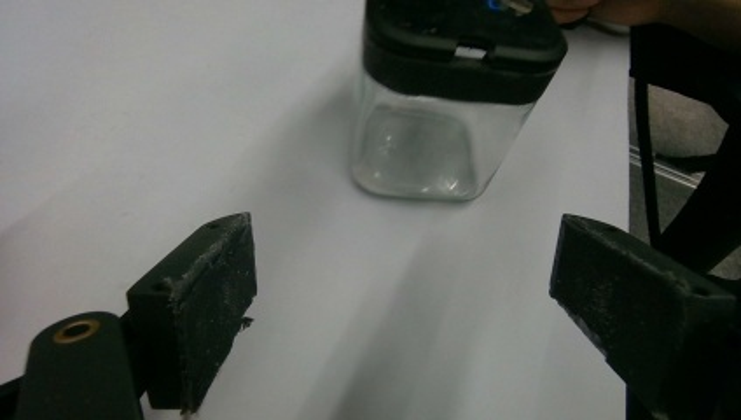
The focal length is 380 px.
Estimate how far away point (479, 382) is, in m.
0.147
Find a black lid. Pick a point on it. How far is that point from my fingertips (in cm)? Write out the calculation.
Where the fingertips would meet: pixel (404, 231), depth ≈ 11.2 cm
Black lid: pixel (462, 49), depth ≈ 13.0 cm
Ahead = object depth - fingertip depth = 13.0 - 11.2 = 1.8 cm
Right of the fingertips ≈ 2.1 cm
Down from the fingertips ≈ -6.1 cm
Straight-line distance = √(ahead² + right² + down²) = √(1.8² + 2.1² + (-6.1)²) = 6.7 cm
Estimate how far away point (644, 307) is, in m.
0.069
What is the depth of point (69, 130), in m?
0.196
